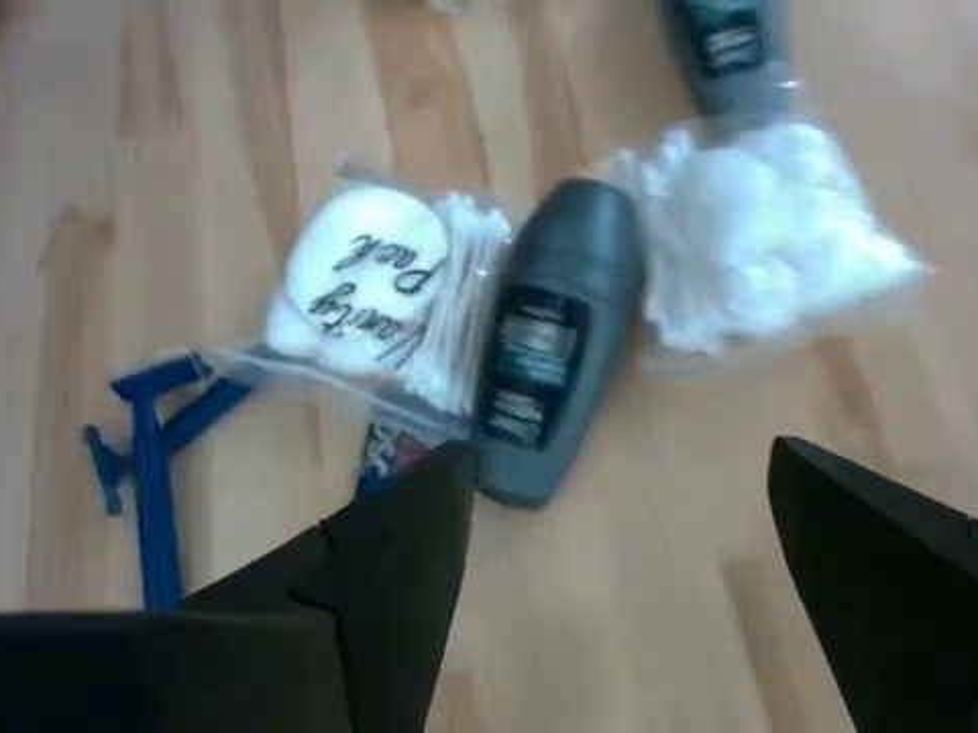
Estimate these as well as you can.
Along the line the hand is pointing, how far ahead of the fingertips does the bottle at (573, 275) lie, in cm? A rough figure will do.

about 12 centimeters

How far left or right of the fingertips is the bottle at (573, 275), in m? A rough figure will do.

left by 0.01 meters

